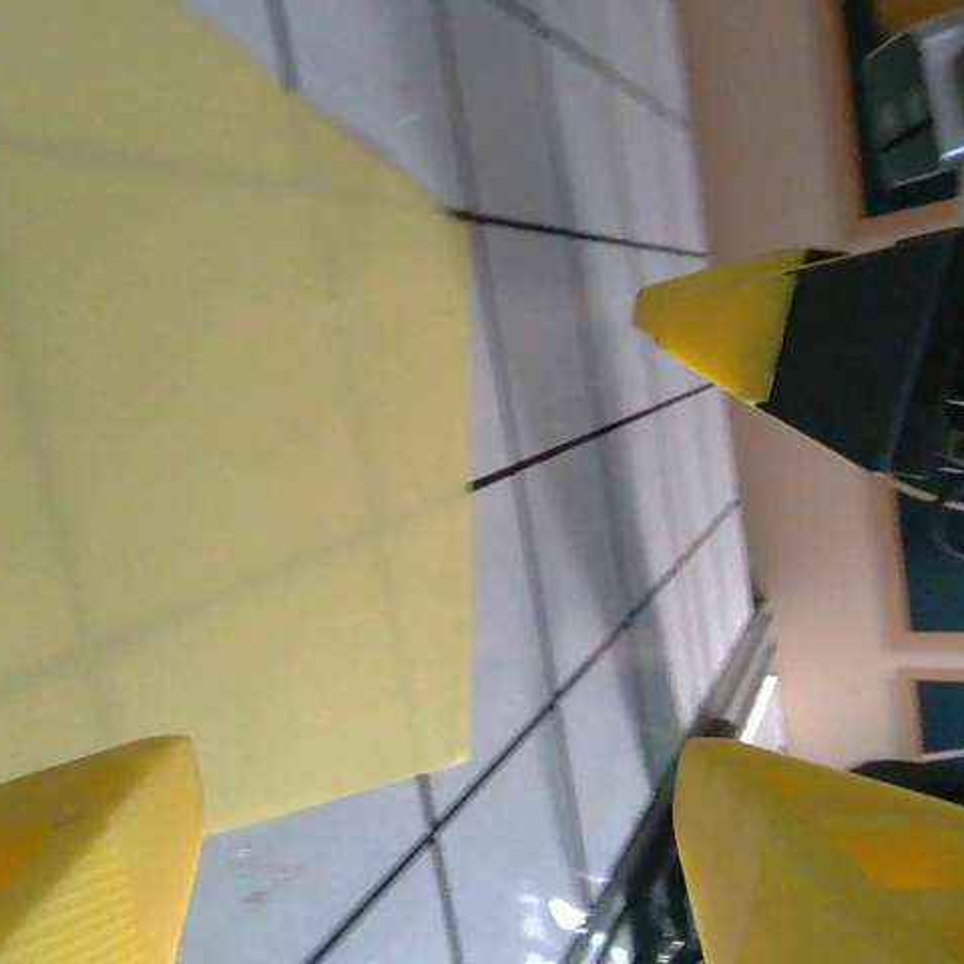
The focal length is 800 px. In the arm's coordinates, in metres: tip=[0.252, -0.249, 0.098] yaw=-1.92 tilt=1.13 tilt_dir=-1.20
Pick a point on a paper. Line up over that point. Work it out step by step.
Paper: pixel (143, 483)
Spot straight below the gripper: (4, 724)
Gap right in the image ≈ 0.026 m
Gap up in the image ≈ 0.049 m
Image right, in the arm's axes = (cos(yaw), sin(yaw)) = (cos(-1.92), sin(-1.92)) = (-0.342, -0.940)
Image up, in the arm's axes = (-sin(yaw), cos(yaw)) = (0.940, -0.342)
Move = gap right × image right + gap up × image up = 0.026 × (-0.342, -0.940) + 0.049 × (0.940, -0.342) = (0.037, -0.041) m
New position = tip + move = (0.252, -0.249) + (0.037, -0.041) = (0.289, -0.290) m
Distance to move = √(0.037² + (-0.041)²) = 0.055 m
Already lined up (within 0.02 m)? 0.055 ≥ 0.02, so no
